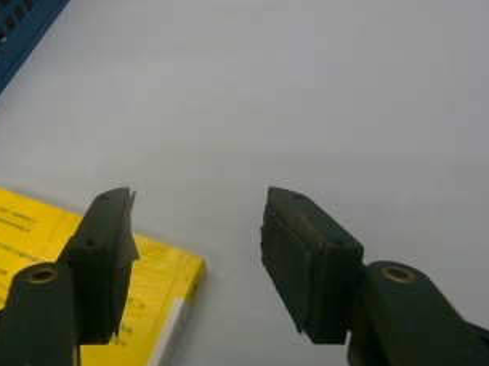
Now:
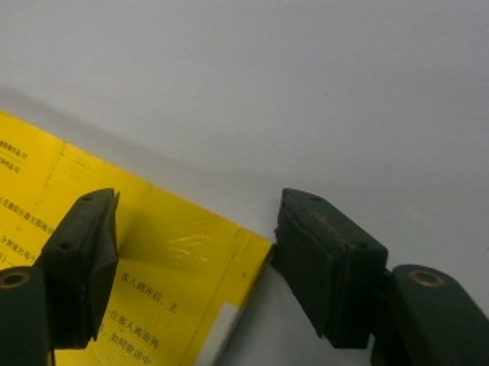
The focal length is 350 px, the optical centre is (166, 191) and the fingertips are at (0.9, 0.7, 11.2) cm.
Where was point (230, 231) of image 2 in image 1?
[176, 253]
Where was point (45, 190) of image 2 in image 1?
[50, 241]
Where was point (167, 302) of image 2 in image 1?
[138, 300]
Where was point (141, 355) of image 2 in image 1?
[120, 340]
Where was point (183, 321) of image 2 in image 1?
[149, 312]
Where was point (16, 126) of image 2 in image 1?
[29, 203]
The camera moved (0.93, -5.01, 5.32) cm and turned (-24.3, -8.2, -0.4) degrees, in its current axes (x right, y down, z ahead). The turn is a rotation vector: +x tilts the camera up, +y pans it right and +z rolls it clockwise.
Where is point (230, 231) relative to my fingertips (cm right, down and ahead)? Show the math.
In image 1: (176, 253)
Lens distortion: small
Corrected for the turn = (176, 253) rotated by (24.3, 8.2, 0.4) degrees = (228, 102)
Disparity in y = 102 - 231 = -129 px
Pixels from centre = 102 - 191 = -89 px
Depth = (focal length × move down - pixels from centre × move ahead) / disparity = (350 × (-5.01) - (-89) × 5.32) / (-129) = (-1753.5 - (-473.48)) / (-129) = -1280.02 / (-129) = 9.9 cm
Right of the camera = (x - centre x) × depth / focal length = (230 - 166) × 9.9 / 350 = 1.8 cm
Down from the camera = (y - centre y) × depth / focal length = (231 - 191) × 9.9 / 350 = 1.1 cm
Offset = (right, down, depth) - fingertips = (1.8, 1.1, 9.9) - (0.9, 0.7, 11.2) = (0.9, 0.4, -1.3) cm
Between the fingers? yes
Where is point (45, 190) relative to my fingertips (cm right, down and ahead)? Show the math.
In image 1: (50, 241)
Lens distortion: small
Corrected for the turn = (50, 241) rotated by (24.3, 8.2, 0.4) degrees = (102, 90)
Disparity in y = 90 - 190 = -100 px
Pixels from centre = 90 - 191 = -101 px
Depth = (focal length × move down - pixels from centre × move ahead) / disparity = (350 × (-5.01) - (-101) × 5.32) / (-100) = (-1753.5 - (-537.32)) / (-100) = -1216.18 / (-100) = 12.2 cm
Right of the camera = (x - centre x) × depth / focal length = (45 - 166) × 12.2 / 350 = -4.2 cm
Down from the camera = (y - centre y) × depth / focal length = (190 - 191) × 12.2 / 350 = 0.0 cm
Offset = (right, down, depth) - fingertips = (-4.2, 0.0, 12.2) - (0.9, 0.7, 11.2) = (-5.1, -0.7, 1.0) cm
Between the fingers? no
